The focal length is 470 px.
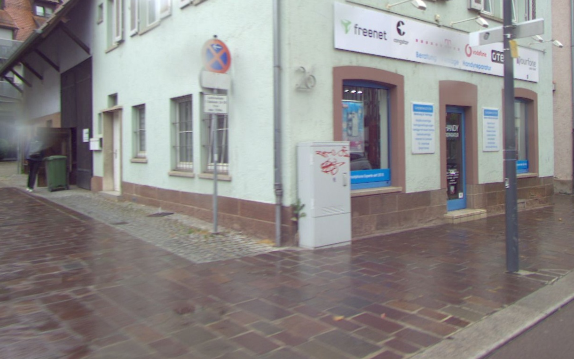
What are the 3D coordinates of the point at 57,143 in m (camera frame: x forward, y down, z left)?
(15.64, -1.20, 7.98)

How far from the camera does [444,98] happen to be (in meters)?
9.06

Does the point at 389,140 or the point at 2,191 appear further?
the point at 2,191

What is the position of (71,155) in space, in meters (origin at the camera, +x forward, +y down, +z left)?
(16.95, -0.87, 8.07)

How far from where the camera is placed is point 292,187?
6736mm

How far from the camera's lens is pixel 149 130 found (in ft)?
34.2

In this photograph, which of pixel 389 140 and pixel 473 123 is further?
pixel 473 123

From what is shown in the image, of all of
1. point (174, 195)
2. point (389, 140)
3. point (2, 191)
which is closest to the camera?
point (389, 140)

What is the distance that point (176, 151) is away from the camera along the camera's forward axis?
9.63 m

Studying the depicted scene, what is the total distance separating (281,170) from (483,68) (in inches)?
219

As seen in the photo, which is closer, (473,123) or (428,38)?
(428,38)

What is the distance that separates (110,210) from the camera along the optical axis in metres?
10.1

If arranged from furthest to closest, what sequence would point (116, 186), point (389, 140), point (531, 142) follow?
point (116, 186) → point (531, 142) → point (389, 140)

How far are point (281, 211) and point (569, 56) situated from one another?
42.0ft

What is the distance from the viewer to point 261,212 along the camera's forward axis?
7.35 meters

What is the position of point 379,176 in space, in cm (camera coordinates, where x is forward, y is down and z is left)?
(815, -5, -158)

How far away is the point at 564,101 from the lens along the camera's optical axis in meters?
15.2

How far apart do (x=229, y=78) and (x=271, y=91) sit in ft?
3.25

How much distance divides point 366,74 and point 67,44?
482 inches

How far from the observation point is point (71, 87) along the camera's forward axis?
15.4 metres

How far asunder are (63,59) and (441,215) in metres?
13.8

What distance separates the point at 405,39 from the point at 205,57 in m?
3.52

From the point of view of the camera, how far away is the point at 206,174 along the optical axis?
846 centimetres
